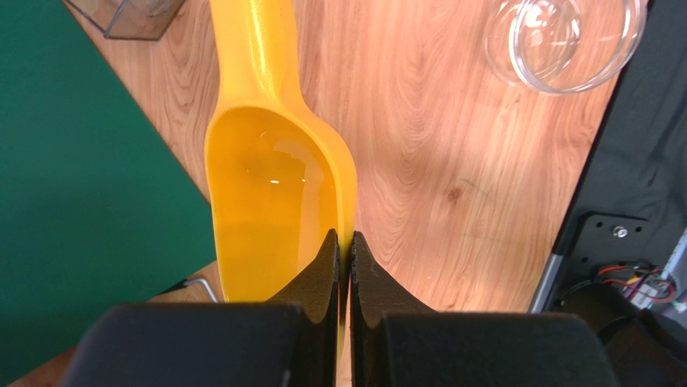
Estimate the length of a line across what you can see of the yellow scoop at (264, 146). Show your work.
True size ≈ 5.3 cm
Edge pixels: (205, 154), (340, 137)
Size in the image = √((340 - 205)² + (154 - 137)²) = 136 px
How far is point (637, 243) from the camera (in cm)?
34.6
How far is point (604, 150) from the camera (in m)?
0.321
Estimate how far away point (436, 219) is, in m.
0.348
